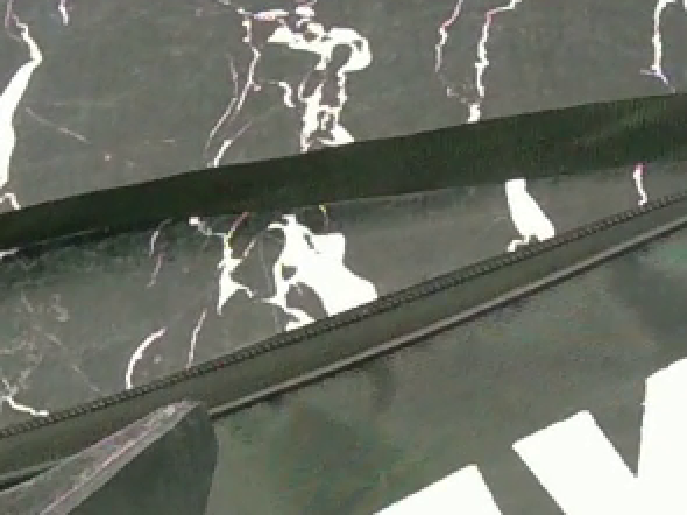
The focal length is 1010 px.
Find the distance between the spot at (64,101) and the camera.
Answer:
30.3 cm
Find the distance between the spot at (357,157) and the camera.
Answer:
26.3 cm
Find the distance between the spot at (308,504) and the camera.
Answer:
22.4 cm
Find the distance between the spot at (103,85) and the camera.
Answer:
30.3 cm
